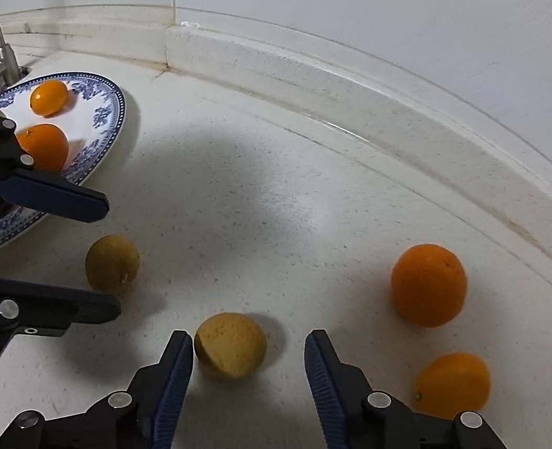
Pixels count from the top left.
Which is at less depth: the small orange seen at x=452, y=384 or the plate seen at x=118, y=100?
The small orange is in front.
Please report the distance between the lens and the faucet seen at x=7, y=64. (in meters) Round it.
Roughly 0.26 meters.
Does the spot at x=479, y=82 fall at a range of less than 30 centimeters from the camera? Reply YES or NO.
YES
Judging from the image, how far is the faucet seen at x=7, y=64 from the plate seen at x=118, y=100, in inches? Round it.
approx 9 inches
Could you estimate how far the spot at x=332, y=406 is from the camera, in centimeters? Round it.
Depth: 8 centimeters.
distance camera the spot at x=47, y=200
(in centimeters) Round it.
Roughly 12 centimeters from the viewpoint.
